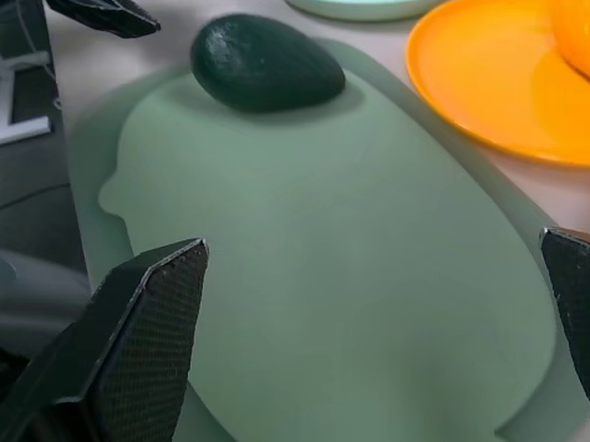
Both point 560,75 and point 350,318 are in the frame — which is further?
point 560,75

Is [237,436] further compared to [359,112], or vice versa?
[359,112]

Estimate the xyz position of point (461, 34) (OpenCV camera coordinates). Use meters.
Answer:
(0.116, -0.131, 0.336)

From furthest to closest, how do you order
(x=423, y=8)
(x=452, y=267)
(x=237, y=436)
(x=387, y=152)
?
(x=423, y=8)
(x=387, y=152)
(x=452, y=267)
(x=237, y=436)

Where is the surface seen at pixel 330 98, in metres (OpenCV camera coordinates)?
(0.022, -0.075, 0.302)

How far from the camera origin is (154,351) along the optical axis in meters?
0.073

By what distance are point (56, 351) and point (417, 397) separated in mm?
154

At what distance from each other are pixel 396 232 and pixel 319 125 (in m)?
0.095

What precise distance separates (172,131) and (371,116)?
4.91 inches

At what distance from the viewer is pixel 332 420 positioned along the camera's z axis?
7.30 inches

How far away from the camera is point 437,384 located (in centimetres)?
18.9

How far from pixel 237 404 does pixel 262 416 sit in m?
0.012

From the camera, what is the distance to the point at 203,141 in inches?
12.00

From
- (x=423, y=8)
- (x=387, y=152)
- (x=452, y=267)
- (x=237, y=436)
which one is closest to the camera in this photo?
(x=237, y=436)

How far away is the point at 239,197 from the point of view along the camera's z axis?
0.270 metres

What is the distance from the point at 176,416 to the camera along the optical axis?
0.080 metres

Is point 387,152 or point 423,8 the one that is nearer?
point 387,152

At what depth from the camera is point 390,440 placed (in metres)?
0.178

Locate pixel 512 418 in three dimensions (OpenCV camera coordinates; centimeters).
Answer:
(8.1, 7.4, 17.6)

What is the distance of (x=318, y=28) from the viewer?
37.1 cm

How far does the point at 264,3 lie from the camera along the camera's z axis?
408 mm

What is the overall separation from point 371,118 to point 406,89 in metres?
0.037

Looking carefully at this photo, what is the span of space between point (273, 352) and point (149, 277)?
0.460ft
